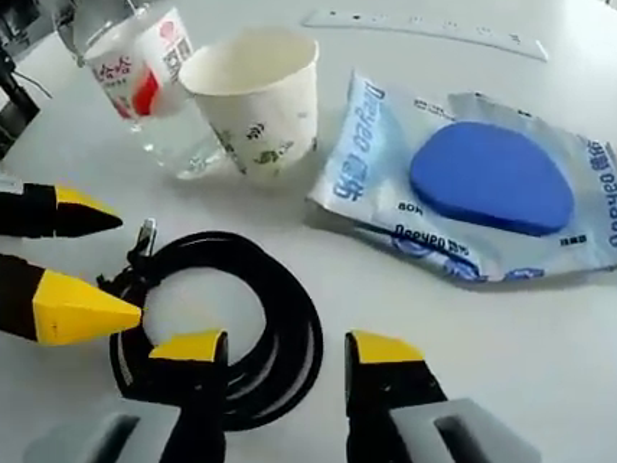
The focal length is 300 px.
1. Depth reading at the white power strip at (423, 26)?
26.6 cm.
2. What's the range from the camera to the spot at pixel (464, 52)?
23.4 cm.
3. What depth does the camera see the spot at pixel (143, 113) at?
14.1 cm.
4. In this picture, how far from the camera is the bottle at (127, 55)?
10.9 cm.
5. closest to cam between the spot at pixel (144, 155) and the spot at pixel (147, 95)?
The spot at pixel (147, 95).
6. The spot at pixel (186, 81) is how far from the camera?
12.9 cm.
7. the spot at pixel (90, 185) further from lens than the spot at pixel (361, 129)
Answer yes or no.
Yes.
